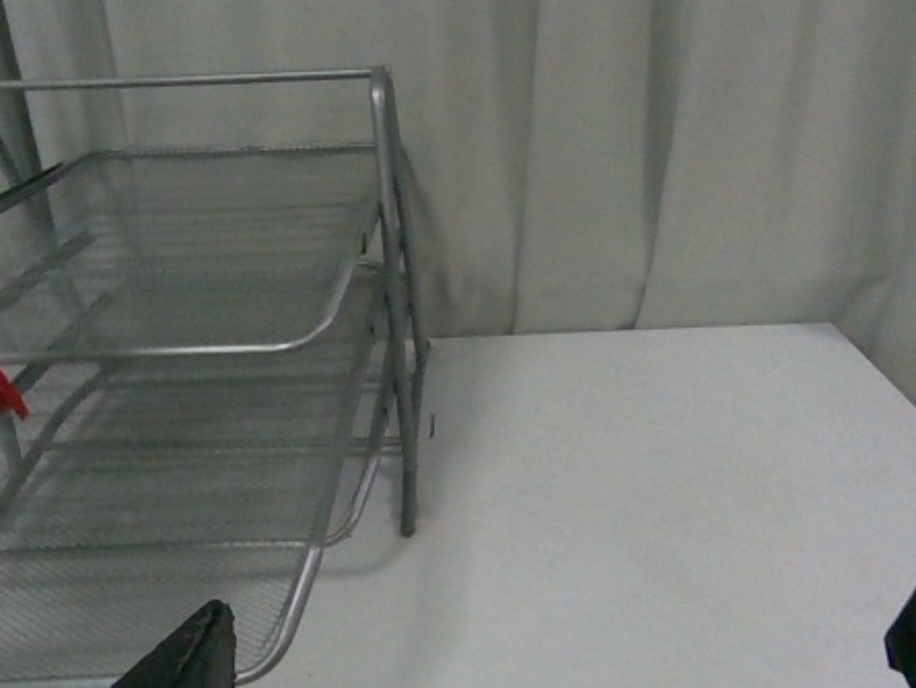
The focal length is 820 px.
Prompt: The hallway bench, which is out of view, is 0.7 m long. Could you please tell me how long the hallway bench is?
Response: 0.7 m

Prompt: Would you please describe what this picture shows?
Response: A tiered metal mesh rack stands on a white surface in front of a pale grey curtain, with a bit of something red at the left edge and dark gripper tips at the bottom.

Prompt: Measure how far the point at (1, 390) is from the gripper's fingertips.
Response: 33.7 centimeters

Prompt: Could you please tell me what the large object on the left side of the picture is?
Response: It is a tiered rack with silver-grey metal mesh trays.

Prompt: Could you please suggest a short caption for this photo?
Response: Metal mesh rack on a white table

